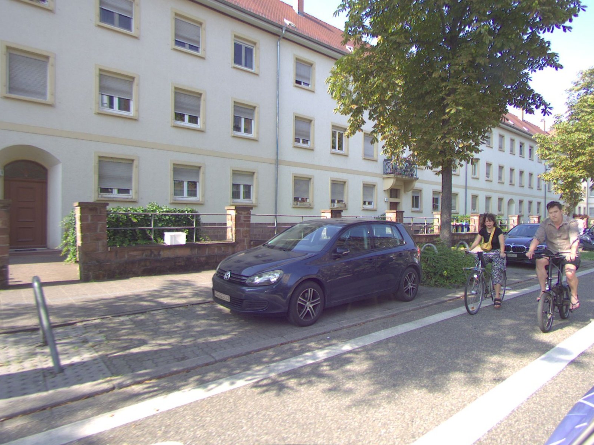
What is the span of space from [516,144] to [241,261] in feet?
132

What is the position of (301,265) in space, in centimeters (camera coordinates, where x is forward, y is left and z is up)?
(515, -6, -58)

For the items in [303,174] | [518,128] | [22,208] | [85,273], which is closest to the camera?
[85,273]

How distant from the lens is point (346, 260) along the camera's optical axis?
5688 mm

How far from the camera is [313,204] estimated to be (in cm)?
1976

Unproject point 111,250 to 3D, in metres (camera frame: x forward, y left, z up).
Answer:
(7.92, 4.00, -0.58)

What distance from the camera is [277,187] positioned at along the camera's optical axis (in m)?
18.2

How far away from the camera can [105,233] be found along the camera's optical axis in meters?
7.84

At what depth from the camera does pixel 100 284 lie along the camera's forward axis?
24.0 feet

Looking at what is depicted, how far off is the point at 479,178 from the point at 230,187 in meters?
24.8

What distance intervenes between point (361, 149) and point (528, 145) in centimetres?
2736

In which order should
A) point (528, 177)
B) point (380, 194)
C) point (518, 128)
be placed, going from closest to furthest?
point (380, 194) → point (518, 128) → point (528, 177)

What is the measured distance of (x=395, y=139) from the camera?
460 inches

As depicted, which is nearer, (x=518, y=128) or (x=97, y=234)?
(x=97, y=234)

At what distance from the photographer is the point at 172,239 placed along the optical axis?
8701mm

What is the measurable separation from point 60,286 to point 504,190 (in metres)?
37.9

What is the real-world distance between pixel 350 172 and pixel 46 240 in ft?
49.6

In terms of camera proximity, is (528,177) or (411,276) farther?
(528,177)

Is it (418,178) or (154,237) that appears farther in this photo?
(418,178)

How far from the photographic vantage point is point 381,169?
920 inches

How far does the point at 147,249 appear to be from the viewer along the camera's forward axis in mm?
8399

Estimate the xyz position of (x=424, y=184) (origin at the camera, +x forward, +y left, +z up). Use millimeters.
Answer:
(26635, -9199, 2648)

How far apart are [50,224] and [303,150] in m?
11.6
